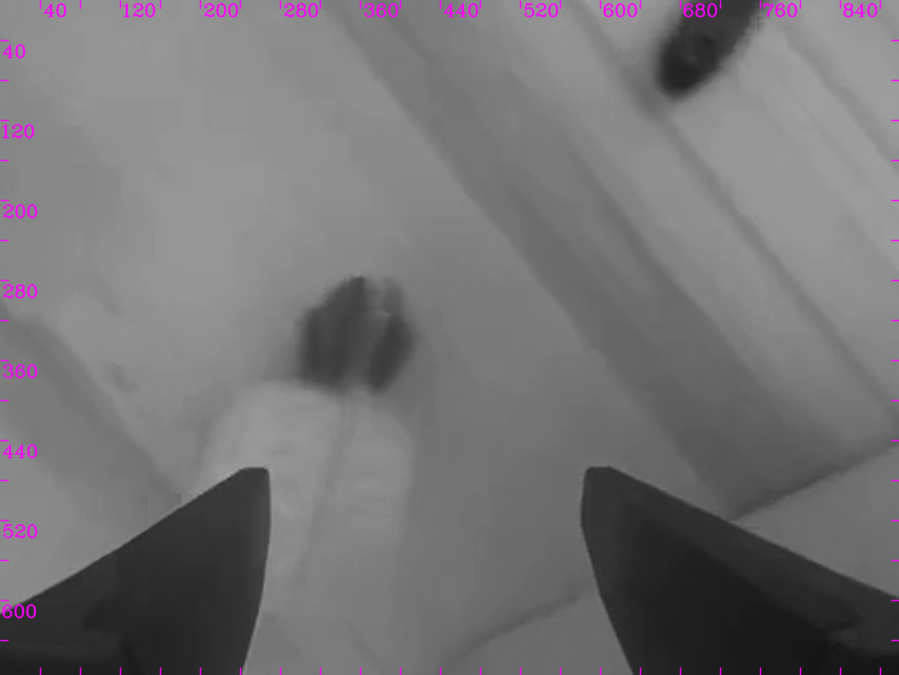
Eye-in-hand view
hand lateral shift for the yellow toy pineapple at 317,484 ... Left 2 centimeters
